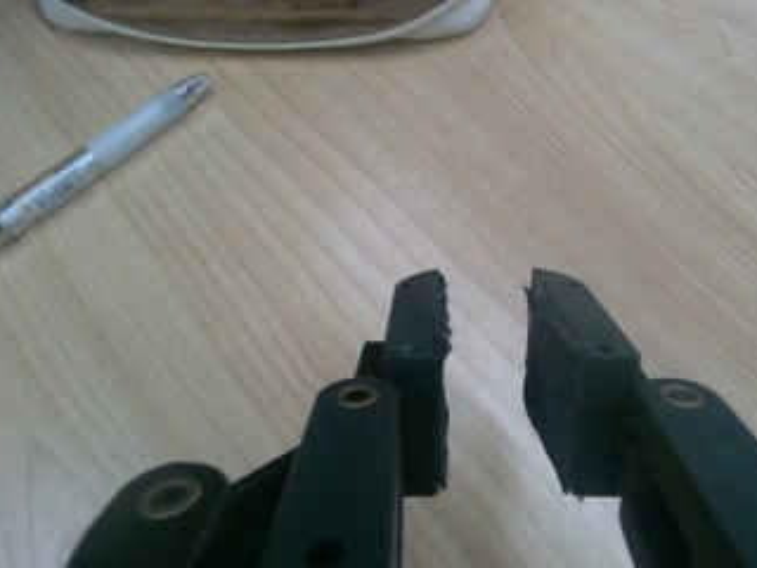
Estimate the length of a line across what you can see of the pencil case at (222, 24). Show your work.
Real size ≈ 17.8 cm
Edges: (57, 24), (476, 24)
Size in the image = 476 - 57 = 419 px
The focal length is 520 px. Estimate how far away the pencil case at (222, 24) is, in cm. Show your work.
Distance = focal length × real size / size in the image = 520 × 17.8 / 419 = 22.1 cm
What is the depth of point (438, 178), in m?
0.19
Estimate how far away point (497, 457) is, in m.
0.14
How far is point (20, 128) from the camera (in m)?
0.20
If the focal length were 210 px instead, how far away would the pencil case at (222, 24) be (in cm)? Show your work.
Distance = focal length × real size / size in the image = 210 × 17.8 / 419 = 8.9 cm
